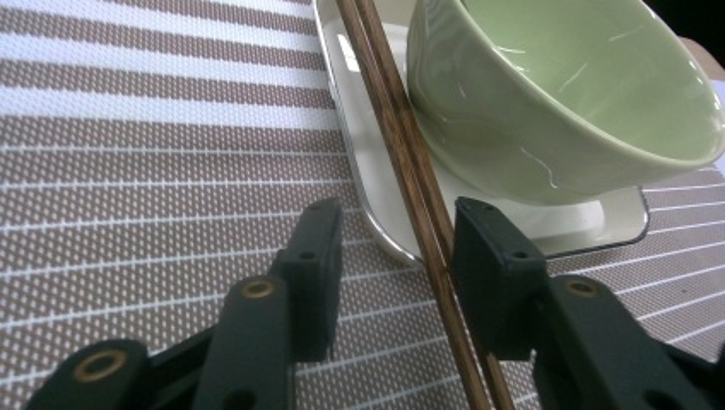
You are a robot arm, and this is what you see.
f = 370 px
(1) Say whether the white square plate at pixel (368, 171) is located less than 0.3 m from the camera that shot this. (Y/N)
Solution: Y.
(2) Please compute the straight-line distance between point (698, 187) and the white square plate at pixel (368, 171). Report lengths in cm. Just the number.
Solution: 24.0
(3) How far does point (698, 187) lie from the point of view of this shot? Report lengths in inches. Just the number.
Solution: 9.6
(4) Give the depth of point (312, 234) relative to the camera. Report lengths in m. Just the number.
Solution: 0.078
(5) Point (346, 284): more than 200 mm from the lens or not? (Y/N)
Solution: N.
